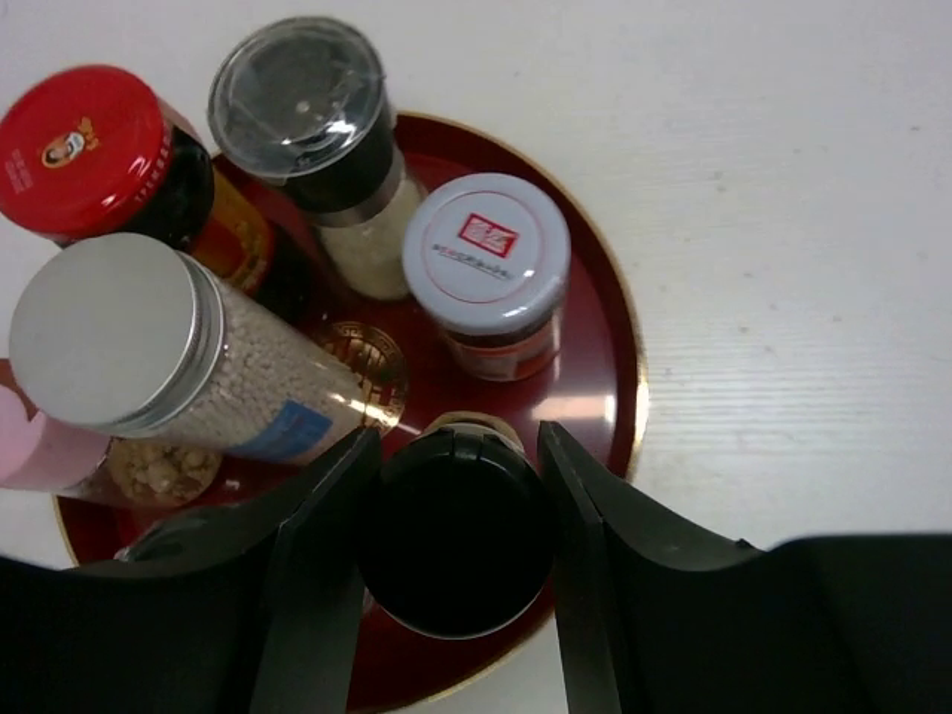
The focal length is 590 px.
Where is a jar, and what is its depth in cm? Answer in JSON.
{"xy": [487, 252], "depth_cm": 21.3}
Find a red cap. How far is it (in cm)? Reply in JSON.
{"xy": [87, 137], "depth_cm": 19.8}
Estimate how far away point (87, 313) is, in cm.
16.3
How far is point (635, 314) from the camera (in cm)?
27.5
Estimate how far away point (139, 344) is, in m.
0.159
